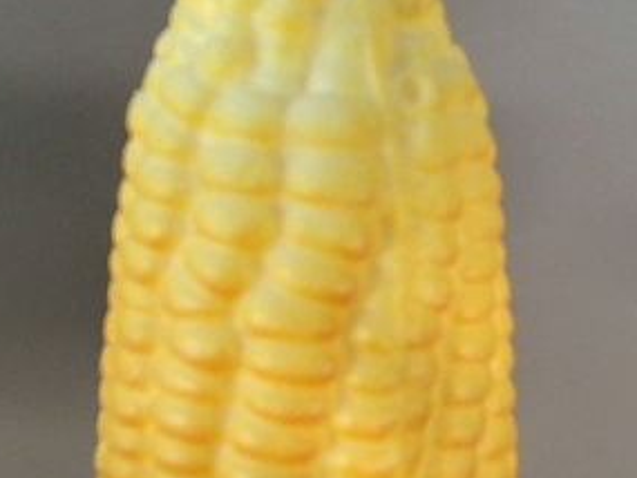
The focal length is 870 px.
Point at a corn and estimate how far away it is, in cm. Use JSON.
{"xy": [307, 454], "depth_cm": 8.5}
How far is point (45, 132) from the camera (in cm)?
27.8
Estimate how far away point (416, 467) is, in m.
0.090
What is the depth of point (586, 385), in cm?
30.0
